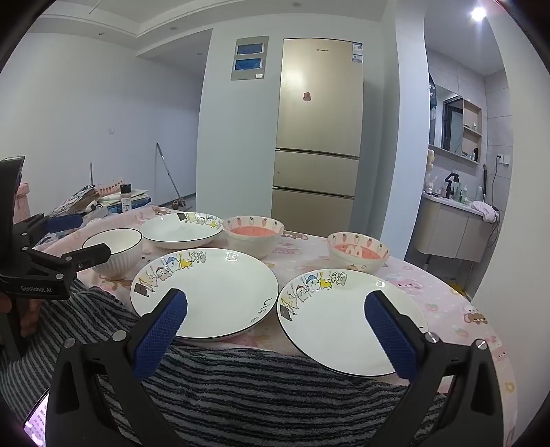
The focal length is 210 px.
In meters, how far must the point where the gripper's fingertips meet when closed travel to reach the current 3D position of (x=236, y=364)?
0.074

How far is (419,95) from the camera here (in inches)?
36.87

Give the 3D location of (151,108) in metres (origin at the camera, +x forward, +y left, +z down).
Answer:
(2.329, 1.799, -1.777)

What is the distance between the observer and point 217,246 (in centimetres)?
44.3

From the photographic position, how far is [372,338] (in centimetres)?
22.1

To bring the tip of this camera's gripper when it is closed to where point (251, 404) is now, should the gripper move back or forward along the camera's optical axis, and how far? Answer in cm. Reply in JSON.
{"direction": "back", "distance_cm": 2.3}

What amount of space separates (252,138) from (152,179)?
197.1 cm

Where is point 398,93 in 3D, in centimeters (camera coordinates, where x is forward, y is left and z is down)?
(100.3, -82.8, -90.5)

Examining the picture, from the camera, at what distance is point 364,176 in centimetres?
165.3

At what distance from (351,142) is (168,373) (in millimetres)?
1310

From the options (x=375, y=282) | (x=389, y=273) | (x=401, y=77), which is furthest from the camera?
(x=401, y=77)

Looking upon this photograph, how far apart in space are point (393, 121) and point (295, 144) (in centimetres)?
74.2

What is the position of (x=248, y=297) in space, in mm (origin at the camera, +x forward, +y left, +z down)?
(283, 36, 95)

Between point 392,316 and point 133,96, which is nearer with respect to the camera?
point 392,316

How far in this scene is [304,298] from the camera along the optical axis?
28.4 centimetres

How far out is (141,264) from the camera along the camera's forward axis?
33.2 cm

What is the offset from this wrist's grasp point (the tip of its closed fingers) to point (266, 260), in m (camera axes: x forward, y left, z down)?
(0.279, 0.015, 0.023)

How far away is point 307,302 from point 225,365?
0.555 feet

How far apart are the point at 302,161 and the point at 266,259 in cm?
97.1

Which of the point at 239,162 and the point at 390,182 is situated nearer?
the point at 390,182

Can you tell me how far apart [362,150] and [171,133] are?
9.526 ft

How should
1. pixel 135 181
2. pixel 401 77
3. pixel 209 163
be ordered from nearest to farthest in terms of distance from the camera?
pixel 401 77 → pixel 209 163 → pixel 135 181

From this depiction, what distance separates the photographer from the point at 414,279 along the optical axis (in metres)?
0.364

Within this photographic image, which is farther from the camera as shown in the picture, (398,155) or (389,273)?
(398,155)

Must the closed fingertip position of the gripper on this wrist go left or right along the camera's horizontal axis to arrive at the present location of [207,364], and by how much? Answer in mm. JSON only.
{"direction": "left", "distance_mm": 55}

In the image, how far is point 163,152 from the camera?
9.393 ft

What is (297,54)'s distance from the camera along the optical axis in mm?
999
